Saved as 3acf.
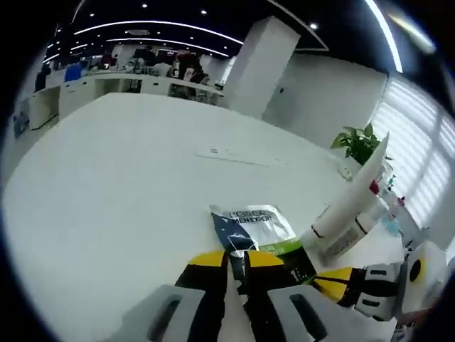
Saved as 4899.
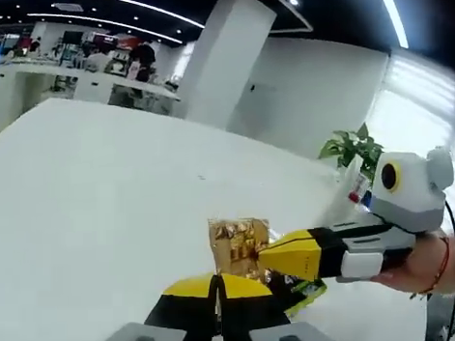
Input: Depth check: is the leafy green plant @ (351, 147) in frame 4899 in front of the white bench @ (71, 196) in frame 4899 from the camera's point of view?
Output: No.
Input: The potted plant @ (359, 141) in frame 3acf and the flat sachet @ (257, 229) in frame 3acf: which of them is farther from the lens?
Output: The potted plant.
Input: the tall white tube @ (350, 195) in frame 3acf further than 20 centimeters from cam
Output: No.
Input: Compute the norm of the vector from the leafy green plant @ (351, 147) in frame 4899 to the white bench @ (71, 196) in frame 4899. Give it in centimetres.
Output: 110.1 centimeters.
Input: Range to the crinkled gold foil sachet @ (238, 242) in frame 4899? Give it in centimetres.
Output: 13.5 centimeters.
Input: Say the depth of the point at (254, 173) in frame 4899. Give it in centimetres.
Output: 60.9 centimeters.
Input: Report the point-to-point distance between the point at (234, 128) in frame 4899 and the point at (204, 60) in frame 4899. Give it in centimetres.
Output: 143.4 centimeters.
